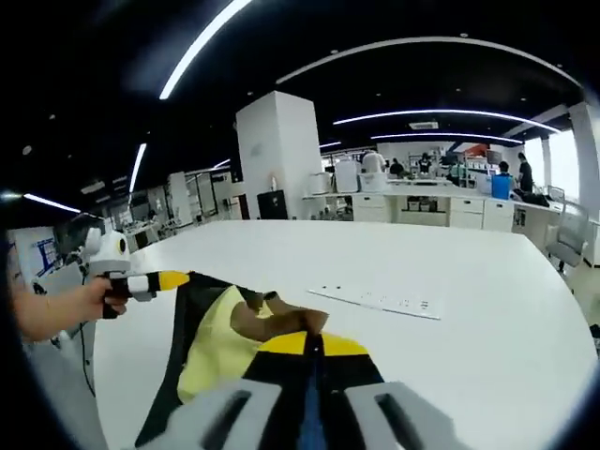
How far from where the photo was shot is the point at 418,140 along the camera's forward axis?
5.050 metres

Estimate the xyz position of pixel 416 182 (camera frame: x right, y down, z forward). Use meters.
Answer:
(2.420, -1.325, 3.869)

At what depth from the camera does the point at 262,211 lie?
270.5 centimetres

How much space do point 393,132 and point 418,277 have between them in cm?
631.7

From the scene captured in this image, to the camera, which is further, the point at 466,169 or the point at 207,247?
the point at 466,169

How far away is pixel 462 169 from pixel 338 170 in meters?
4.090

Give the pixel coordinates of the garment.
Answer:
(220, 347)

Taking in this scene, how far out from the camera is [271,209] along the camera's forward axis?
8.567ft

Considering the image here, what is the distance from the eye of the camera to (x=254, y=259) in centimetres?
69.8

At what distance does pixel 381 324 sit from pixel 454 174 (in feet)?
18.205

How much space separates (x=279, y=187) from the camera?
2.643 metres

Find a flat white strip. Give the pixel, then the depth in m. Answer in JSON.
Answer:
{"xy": [375, 300], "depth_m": 0.384}

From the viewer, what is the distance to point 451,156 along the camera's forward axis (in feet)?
13.198

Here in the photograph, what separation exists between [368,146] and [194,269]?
21.193 ft

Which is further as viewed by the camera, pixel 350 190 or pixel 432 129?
pixel 432 129

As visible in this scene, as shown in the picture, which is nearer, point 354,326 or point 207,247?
point 354,326

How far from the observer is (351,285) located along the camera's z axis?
456 millimetres

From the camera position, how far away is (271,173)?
2.659m

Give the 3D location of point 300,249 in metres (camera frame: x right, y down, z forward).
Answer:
(-0.034, 0.033, 0.731)
